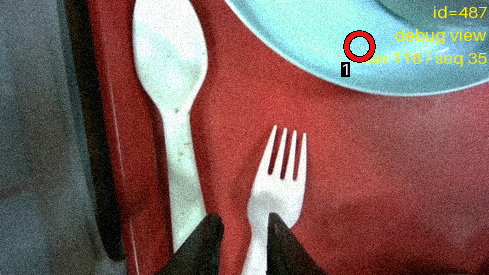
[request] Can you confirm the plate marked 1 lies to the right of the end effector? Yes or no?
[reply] Yes
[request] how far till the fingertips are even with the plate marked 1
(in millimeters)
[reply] 51 millimeters
